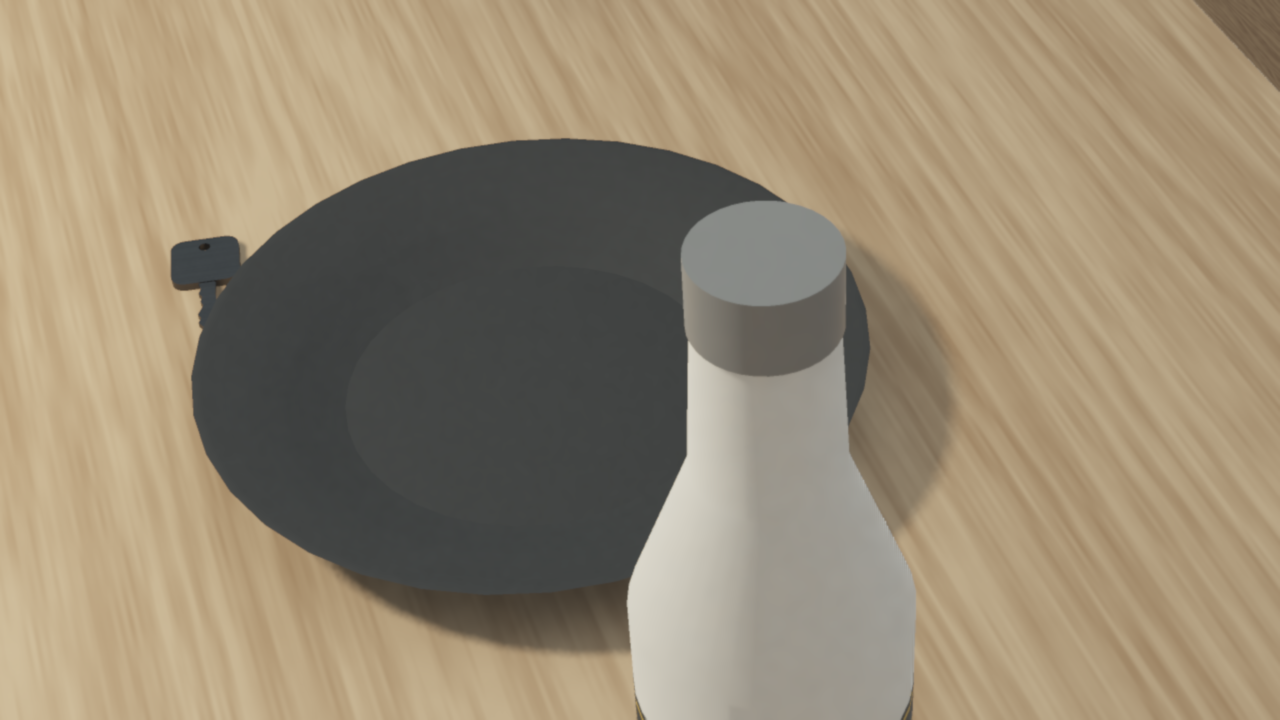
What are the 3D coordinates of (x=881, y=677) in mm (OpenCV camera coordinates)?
(49, 64, 475)

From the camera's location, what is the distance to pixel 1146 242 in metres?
0.783

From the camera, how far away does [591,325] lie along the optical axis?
29.93 inches

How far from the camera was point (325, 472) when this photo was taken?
2.327 ft

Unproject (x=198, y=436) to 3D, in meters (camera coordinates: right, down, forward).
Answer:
(-0.138, 0.024, 0.737)

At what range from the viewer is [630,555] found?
0.664 metres

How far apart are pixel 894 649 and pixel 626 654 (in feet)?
0.641

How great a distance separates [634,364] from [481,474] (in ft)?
0.216

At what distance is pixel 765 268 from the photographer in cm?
42.5

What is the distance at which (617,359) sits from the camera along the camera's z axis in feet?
2.453

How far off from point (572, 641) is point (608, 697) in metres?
0.023

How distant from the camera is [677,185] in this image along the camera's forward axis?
31.00 inches

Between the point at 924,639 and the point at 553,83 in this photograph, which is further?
the point at 553,83

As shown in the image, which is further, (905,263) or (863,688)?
(905,263)

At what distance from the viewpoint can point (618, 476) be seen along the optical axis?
0.709m

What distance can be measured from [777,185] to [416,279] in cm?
13.2

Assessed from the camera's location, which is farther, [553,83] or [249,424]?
[553,83]
